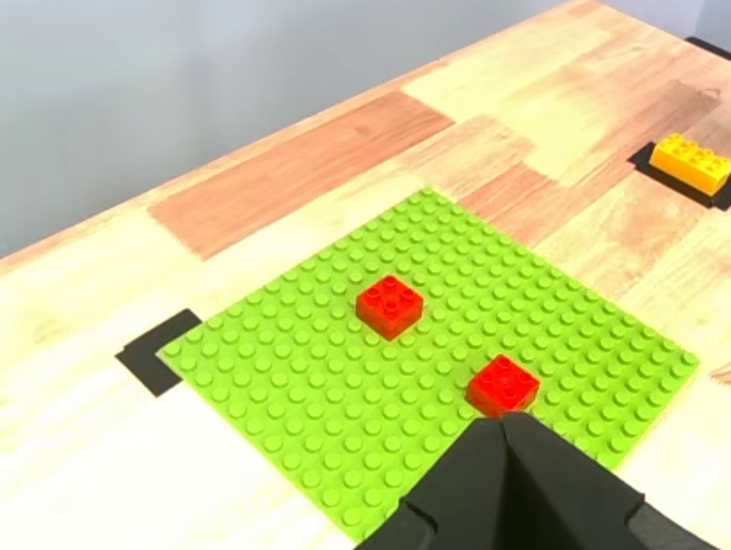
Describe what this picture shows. Two red toy bricks sit on a green studded baseplate on a wooden surface, with a yellow brick off to the right and a dark gripper at the bottom edge.
How far do you reckon point (557, 282) is from the plate at pixel (315, 387)? 19.9 cm
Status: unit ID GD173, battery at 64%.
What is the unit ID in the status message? The unit ID is GD173.
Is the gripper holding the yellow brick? No, the yellow brick is sitting away from the gripper, near the right edge of the photo.
How much farther than point (262, 460) is point (329, 145) from the camera? 22.5 cm
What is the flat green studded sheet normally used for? It is normally used as a base for attaching and building with toy bricks.
